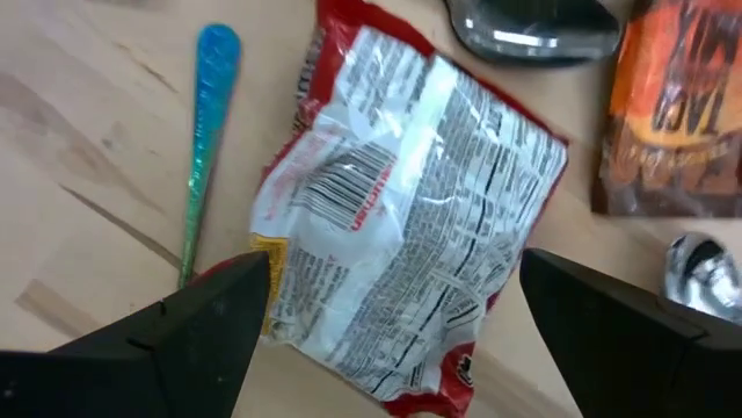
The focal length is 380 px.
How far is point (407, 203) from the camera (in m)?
0.117
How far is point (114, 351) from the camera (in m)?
0.055
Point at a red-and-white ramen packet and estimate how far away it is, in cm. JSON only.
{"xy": [406, 221], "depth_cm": 11.7}
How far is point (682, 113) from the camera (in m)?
0.163
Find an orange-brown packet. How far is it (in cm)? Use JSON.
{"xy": [678, 105], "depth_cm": 16.2}
